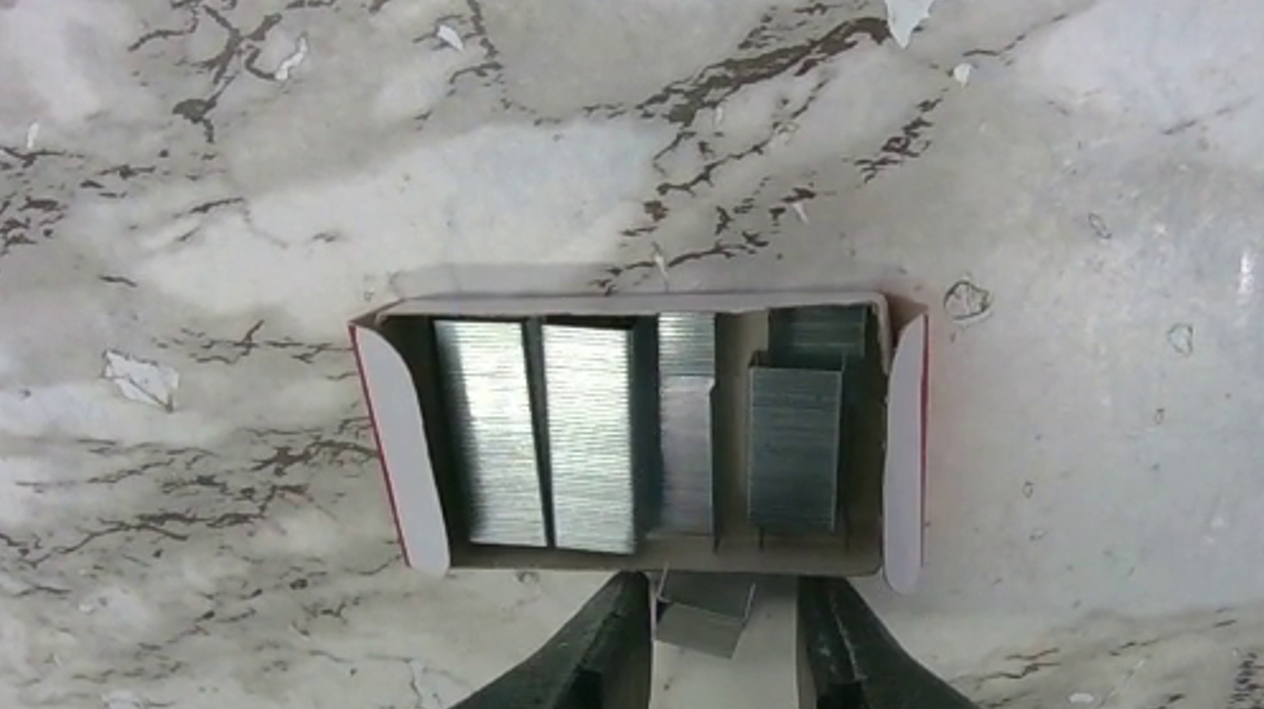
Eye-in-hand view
Input: What's the small box at 876,540's width?
a) 0.06 metres
b) 0.04 metres
Output: b
Input: What is the real-world size of the small box at 876,540 at its longest?
a) 0.07 metres
b) 0.05 metres
c) 0.11 metres
Output: a
